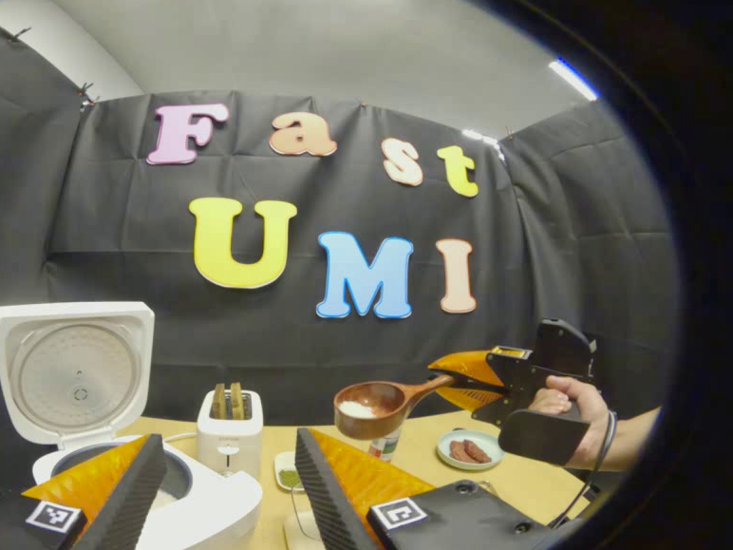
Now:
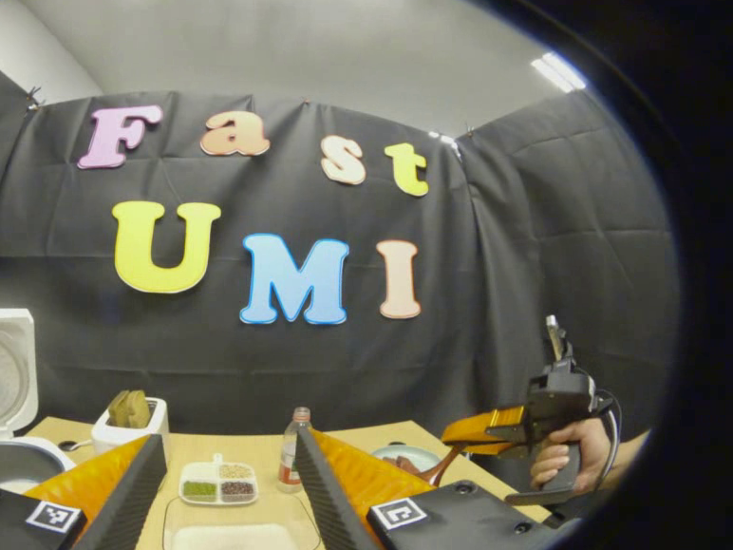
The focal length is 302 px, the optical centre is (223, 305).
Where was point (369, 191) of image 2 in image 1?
[427, 192]
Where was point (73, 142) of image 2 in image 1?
[139, 138]
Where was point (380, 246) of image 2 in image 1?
[439, 244]
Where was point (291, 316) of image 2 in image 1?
[362, 311]
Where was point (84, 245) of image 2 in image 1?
[161, 241]
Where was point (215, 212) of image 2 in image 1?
[291, 210]
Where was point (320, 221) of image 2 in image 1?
[386, 220]
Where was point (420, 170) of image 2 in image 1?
[469, 172]
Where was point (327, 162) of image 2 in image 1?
[388, 164]
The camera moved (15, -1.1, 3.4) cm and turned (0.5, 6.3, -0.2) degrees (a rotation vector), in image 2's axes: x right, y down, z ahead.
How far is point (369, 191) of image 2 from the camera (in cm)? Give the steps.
In image 1: (427, 192)
Lens distortion: too large to triangulate
Estimated depth ≈ 95.2 cm
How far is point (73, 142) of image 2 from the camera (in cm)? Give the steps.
In image 1: (139, 138)
Lens distortion: too large to triangulate
Estimated depth ≈ 91.3 cm
